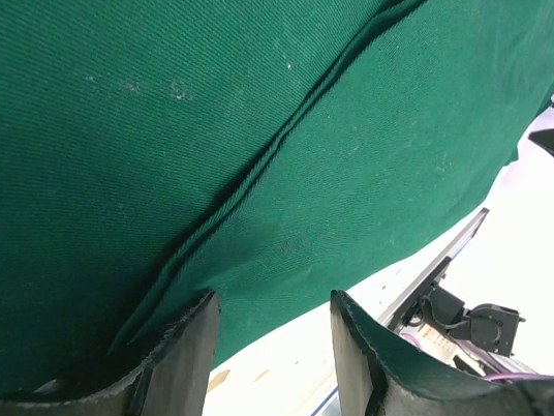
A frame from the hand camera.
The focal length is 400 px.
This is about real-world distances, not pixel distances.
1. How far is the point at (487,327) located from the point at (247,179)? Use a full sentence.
The distance separating the point at (487,327) and the point at (247,179) is roughly 56.7 centimetres.
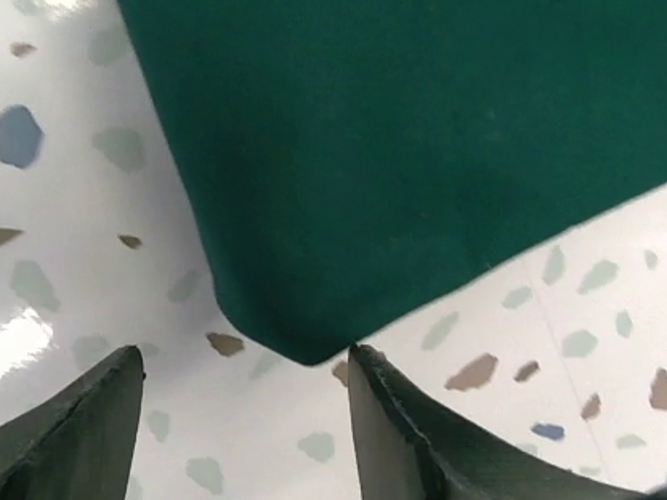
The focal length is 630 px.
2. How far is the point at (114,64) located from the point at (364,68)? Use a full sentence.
The distance separating the point at (114,64) and the point at (364,68) is roughly 6.5 centimetres.
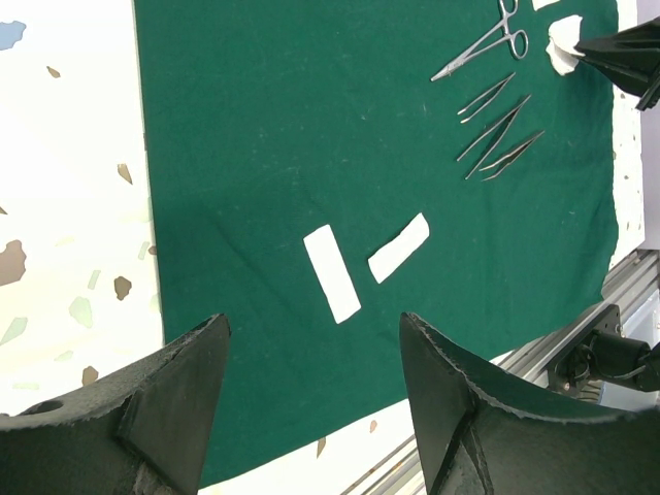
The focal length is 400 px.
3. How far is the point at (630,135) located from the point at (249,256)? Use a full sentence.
The distance separating the point at (630,135) and the point at (249,256) is roughly 63.9 centimetres.
